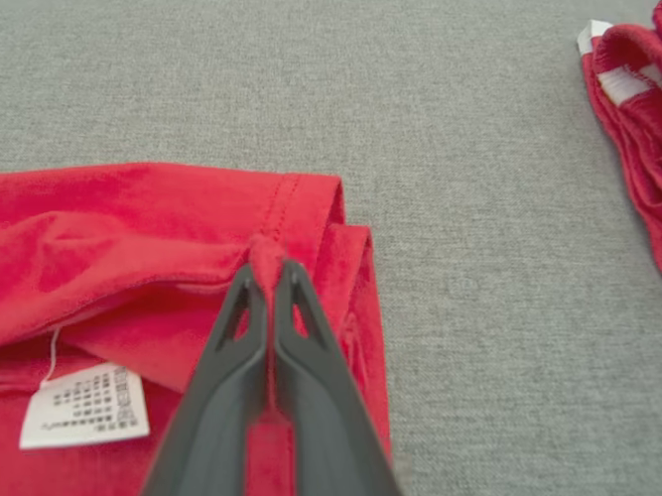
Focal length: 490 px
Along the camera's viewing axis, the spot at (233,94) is 0.217 m out.
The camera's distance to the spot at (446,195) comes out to 0.193 m.
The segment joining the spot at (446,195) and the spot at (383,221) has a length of 0.028 m.
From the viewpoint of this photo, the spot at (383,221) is 0.182 m away.
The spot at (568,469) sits 0.142 m from the camera.
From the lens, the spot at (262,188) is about 0.146 m away.
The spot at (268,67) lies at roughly 0.233 m from the camera.
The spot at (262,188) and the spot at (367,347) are 0.057 m apart.
